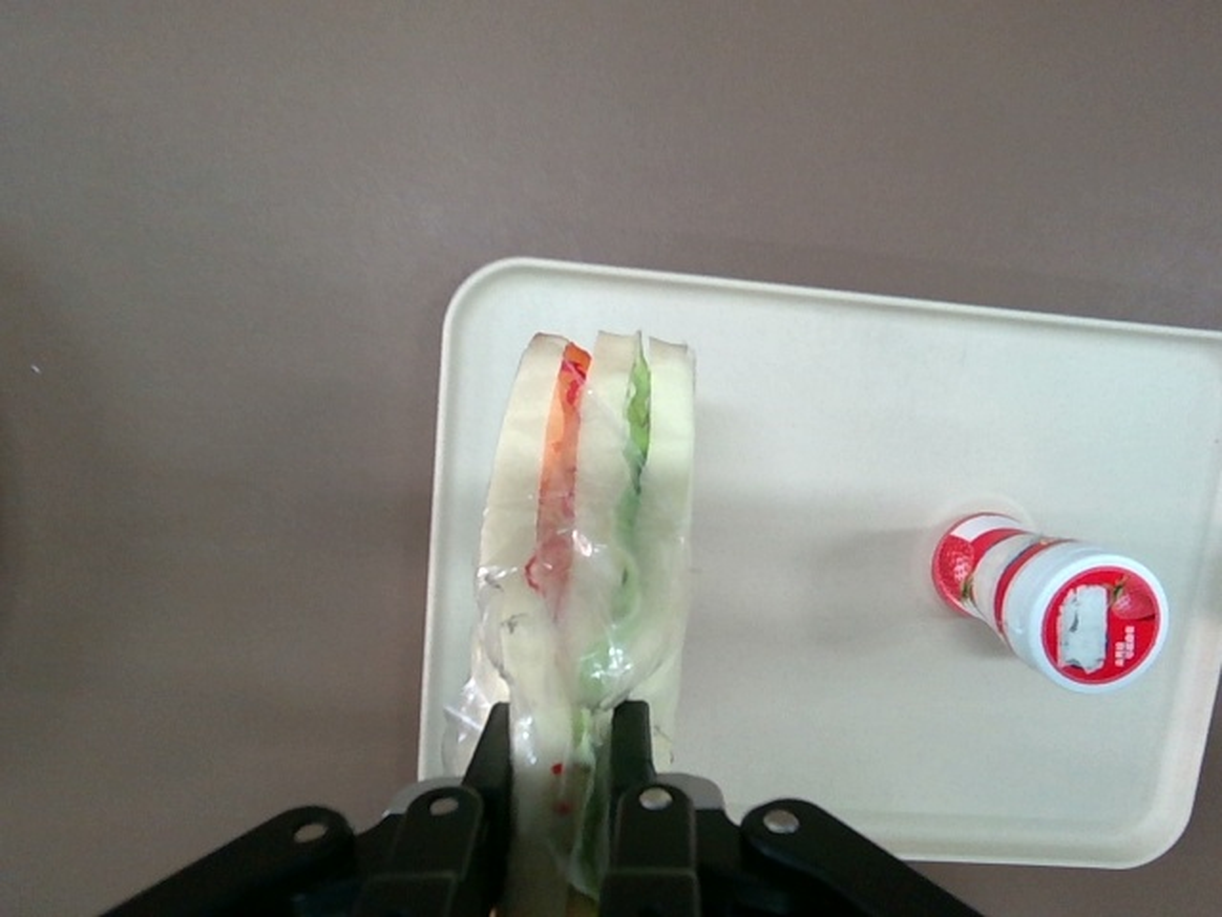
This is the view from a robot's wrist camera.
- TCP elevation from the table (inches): 6.9
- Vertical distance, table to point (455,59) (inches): 0.0
